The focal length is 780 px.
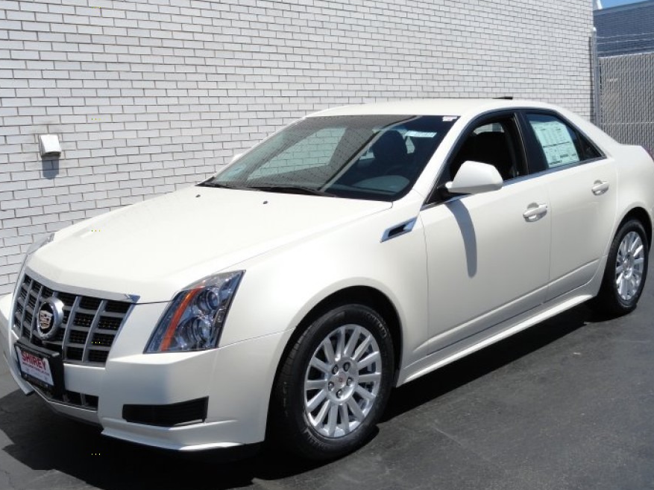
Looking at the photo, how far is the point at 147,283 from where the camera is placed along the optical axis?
332 cm

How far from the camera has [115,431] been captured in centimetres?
333

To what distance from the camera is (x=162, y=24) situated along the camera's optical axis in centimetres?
757

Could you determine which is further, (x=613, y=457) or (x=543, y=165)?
(x=543, y=165)

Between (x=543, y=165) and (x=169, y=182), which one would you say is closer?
(x=543, y=165)

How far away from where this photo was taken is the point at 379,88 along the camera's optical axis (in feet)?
32.7

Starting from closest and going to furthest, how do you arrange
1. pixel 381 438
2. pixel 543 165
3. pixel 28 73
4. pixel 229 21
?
pixel 381 438, pixel 543 165, pixel 28 73, pixel 229 21

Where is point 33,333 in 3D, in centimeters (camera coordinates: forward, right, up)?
(362, -136, -41)

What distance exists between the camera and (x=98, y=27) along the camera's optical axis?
7.12 m

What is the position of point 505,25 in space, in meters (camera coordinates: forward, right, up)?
(12.24, 2.78, 3.41)

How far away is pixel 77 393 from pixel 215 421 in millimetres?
627

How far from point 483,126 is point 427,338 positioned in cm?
147

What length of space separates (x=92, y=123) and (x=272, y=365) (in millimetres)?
4527

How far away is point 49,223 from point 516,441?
4611mm

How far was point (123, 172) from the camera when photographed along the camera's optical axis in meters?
7.34

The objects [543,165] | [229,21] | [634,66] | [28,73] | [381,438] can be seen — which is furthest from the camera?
[634,66]

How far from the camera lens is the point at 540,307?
499 centimetres

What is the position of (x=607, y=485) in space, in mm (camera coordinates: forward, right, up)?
(3416, 1226, -1052)

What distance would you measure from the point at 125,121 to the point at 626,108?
1023cm

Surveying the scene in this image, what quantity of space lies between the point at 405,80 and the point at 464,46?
1592 mm

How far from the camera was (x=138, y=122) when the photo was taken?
744 cm

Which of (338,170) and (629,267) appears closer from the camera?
(338,170)

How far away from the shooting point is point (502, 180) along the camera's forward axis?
4368 millimetres
